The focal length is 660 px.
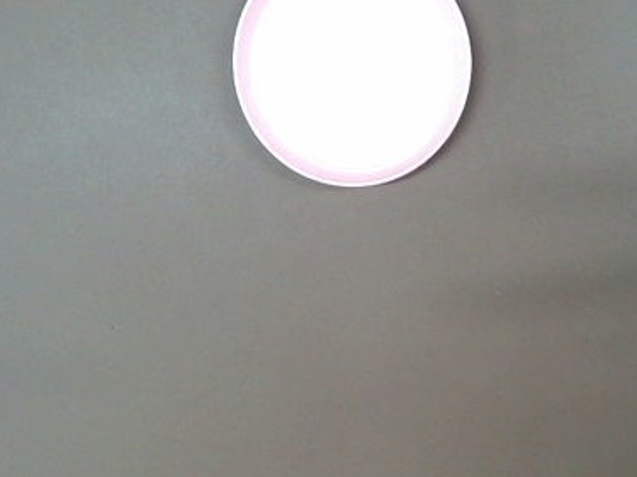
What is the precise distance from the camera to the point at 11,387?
67.6 cm

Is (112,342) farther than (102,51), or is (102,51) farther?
(112,342)

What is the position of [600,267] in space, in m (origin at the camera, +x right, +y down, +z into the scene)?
(0.258, 0.026, 0.577)

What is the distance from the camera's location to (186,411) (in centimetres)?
65.6

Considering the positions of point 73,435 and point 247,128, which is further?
point 73,435

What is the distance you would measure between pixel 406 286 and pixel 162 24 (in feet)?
1.023

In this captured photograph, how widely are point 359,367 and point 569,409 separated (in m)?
0.208

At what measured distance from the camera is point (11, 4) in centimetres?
61.5

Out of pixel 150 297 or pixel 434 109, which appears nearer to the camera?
pixel 434 109

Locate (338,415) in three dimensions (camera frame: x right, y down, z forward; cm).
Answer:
(2.0, 17.2, 63.4)

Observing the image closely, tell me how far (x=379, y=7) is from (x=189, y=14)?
0.163 m

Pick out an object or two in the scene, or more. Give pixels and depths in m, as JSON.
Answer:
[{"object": "pink plate", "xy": [354, 61], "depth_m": 0.576}]

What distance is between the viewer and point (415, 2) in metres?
0.560

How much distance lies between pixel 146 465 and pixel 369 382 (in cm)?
24.2

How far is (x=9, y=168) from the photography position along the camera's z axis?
0.639 metres

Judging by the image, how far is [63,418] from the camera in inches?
26.53

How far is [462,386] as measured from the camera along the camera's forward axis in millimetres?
612

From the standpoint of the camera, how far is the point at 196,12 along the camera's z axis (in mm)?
594
